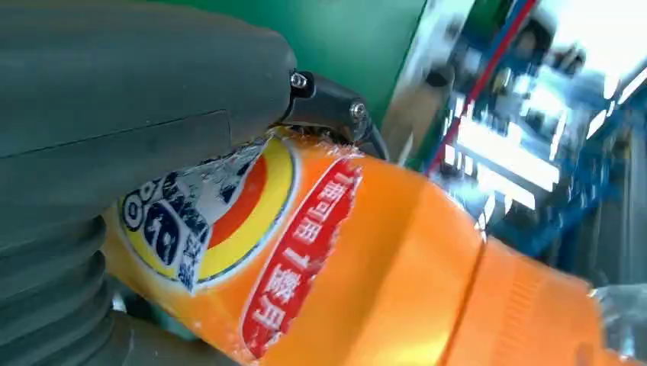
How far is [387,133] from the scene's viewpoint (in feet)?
3.305

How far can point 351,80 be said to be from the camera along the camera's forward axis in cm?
67.8

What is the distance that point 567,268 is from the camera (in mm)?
3646
